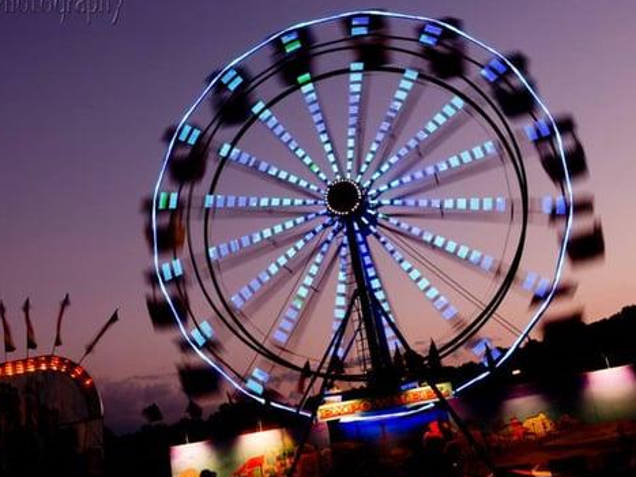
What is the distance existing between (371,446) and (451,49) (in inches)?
428

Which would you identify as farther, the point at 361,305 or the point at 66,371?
the point at 66,371

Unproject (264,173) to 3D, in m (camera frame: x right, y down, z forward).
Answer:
(-1.49, -1.81, 19.64)

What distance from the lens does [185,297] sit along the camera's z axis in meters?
18.9

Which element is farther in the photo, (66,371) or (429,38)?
(66,371)

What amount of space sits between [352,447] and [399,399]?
1.73 metres

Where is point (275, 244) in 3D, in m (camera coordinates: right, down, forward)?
(-1.18, 0.17, 19.71)

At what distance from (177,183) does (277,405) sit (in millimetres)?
6673

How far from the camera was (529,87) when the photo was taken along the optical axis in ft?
58.3

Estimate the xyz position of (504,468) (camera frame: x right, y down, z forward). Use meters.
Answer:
(4.13, 5.09, 16.01)

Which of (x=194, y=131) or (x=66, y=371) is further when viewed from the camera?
(x=66, y=371)

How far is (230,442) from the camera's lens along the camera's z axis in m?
19.8

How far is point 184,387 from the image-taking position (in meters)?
18.3

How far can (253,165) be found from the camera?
19665mm

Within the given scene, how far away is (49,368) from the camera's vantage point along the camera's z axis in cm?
2407

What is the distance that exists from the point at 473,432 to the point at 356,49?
418 inches

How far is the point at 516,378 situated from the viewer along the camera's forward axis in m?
27.2

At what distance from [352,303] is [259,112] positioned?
19.7 ft

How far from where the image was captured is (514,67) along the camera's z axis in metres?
17.9

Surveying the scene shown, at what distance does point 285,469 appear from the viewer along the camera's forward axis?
64.0 feet

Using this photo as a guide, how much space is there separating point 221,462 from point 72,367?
757 centimetres
